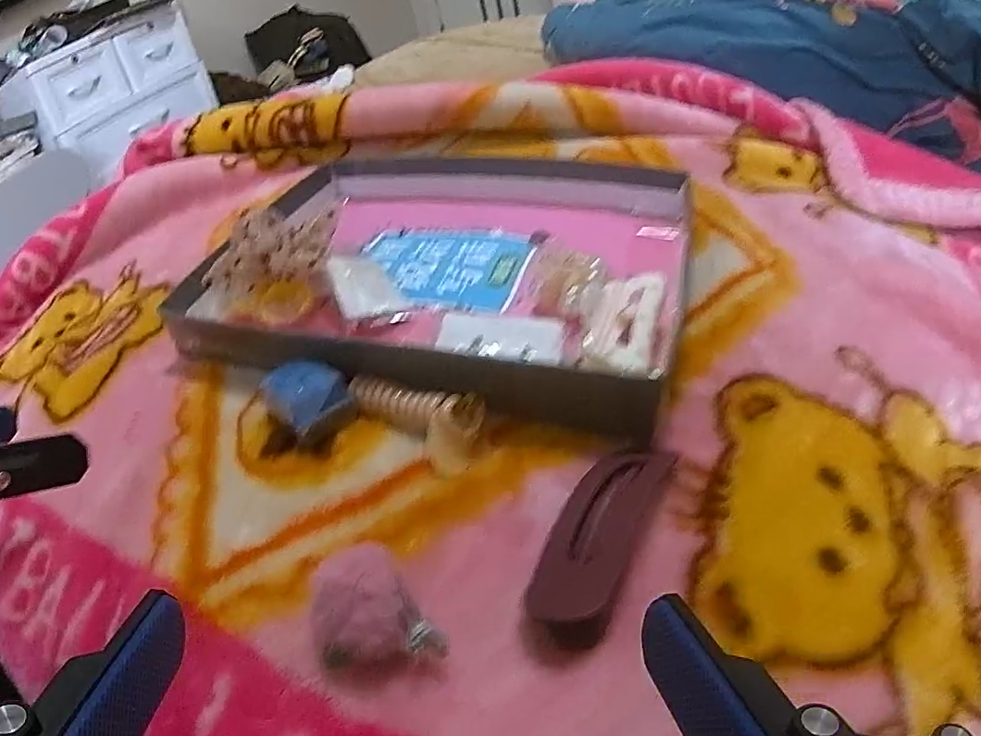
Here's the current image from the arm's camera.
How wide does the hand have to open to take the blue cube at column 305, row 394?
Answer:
I'd say 37 millimeters.
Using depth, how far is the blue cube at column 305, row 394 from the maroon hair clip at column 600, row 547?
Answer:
They're about 149 millimeters apart.
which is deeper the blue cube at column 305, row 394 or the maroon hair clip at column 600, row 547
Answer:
The farther one is the blue cube.
